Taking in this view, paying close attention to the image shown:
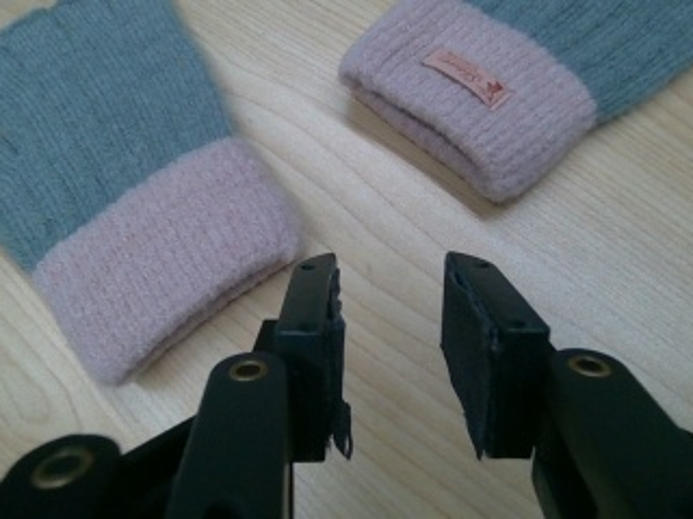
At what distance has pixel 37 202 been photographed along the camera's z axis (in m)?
0.168

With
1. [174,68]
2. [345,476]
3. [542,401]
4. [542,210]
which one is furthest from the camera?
[174,68]

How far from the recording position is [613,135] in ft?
0.554

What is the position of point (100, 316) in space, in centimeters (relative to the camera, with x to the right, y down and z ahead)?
(-7.7, 1.8, 14.9)

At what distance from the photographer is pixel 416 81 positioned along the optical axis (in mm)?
163

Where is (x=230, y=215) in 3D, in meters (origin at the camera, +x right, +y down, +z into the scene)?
(-0.038, -0.015, 0.157)

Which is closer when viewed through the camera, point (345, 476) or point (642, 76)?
point (345, 476)

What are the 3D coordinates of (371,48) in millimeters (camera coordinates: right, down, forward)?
(9, -75, 168)

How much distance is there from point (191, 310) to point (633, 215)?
152mm

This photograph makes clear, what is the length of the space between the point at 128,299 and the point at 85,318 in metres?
0.014

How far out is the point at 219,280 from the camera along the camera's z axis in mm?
152

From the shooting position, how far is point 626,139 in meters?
0.168

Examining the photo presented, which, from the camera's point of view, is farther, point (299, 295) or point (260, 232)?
point (260, 232)

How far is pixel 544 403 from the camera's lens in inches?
2.82

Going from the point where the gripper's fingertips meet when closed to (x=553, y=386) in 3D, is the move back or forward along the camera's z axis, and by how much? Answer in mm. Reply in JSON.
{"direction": "back", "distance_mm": 45}

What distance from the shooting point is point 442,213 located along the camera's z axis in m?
0.165

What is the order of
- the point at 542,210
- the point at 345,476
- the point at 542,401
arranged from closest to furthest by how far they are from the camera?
the point at 542,401 < the point at 345,476 < the point at 542,210

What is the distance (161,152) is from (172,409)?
8.9 centimetres

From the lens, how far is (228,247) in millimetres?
153

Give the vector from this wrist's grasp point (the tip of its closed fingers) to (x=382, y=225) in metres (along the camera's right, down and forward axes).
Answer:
(0.002, -0.018, 0.053)

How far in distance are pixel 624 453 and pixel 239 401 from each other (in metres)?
0.047

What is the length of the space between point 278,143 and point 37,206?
8.8 centimetres

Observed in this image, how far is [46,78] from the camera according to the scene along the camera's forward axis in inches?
7.35

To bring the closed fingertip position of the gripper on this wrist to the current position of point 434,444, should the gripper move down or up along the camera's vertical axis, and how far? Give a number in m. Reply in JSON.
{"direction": "down", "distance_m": 0.050}

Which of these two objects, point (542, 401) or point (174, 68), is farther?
point (174, 68)

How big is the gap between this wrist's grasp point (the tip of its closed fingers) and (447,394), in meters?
0.054
